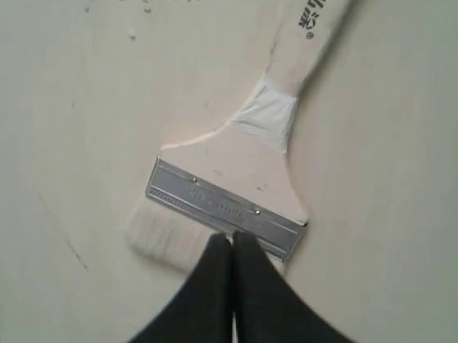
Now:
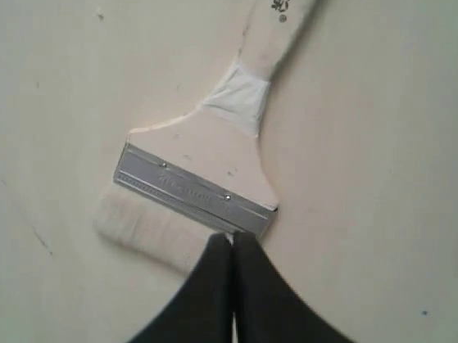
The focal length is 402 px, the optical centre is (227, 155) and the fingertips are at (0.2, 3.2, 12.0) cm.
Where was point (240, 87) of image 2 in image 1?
[268, 103]
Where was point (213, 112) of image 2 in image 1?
[242, 128]
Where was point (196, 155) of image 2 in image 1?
[225, 170]
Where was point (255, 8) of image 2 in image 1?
[282, 27]
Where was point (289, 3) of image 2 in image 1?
[316, 20]
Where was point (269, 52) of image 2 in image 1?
[297, 69]
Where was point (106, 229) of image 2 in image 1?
[138, 243]
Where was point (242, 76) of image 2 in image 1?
[270, 92]
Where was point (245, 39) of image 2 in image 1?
[273, 57]
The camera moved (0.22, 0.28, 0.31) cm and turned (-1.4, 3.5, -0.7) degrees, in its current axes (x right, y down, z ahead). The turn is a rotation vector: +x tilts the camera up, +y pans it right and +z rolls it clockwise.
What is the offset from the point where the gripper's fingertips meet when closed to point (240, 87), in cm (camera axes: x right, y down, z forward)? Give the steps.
Match in image 1: (268, 103)
Lens distortion: small
Without the rotation = (268, 103) rotated by (1.4, -3.5, 0.7) degrees = (244, 94)
Parallax in y = 94 - 87 = 7 px, too small to triangulate
Estimated depth ≈ 20.0 cm
Right of the camera = (x - centre x) · depth / focal length = (240 - 227) · 20.0 / 402 = 0.6 cm
Down from the camera = (y - centre y) · depth / focal length = (87 - 155) · 20.0 / 402 = -3.4 cm
From the fingertips = (right, down, depth) - fingertips = (0.6, -3.4, 20.0) - (0.2, 3.2, 12.0) = (0.4, -6.6, 8.0) cm
Between the fingers? no
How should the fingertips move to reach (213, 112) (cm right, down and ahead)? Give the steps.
Match in image 1: (242, 128)
Lens distortion: small
Without the rotation = (242, 128) rotated by (1.4, -3.5, 0.7) degrees = (218, 118)
Parallax in y = 118 - 112 = 6 px, too small to triangulate
Estimated depth ≈ 20.9 cm
Right of the camera = (x - centre x) · depth / focal length = (213 - 227) · 20.9 / 402 = -0.7 cm
Down from the camera = (y - centre y) · depth / focal length = (112 - 155) · 20.9 / 402 = -2.2 cm
From the fingertips = (right, down, depth) - fingertips = (-0.7, -2.2, 20.9) - (0.2, 3.2, 12.0) = (-0.9, -5.4, 8.9) cm
Between the fingers? no
